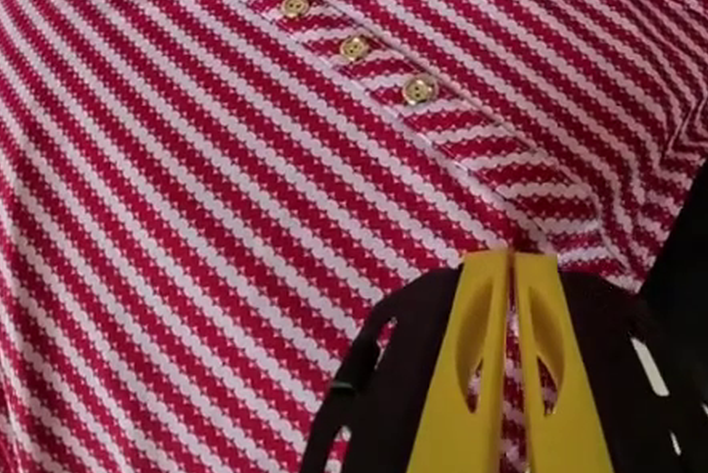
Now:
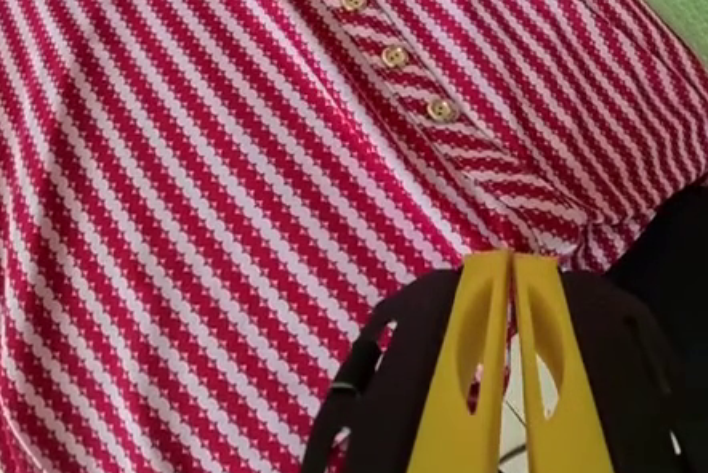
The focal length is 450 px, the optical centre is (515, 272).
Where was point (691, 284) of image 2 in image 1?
out of view
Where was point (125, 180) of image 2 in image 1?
[84, 278]
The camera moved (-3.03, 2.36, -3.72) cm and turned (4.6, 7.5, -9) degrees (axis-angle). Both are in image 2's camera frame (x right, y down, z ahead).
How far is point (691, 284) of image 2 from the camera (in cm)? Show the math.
Same point in image 1: out of view, so can't triangulate
Depth ≈ 27.1 cm
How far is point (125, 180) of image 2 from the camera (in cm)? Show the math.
Same point in image 1: (84, 278)
Lens distortion: too large to triangulate
Depth ≈ 15.6 cm
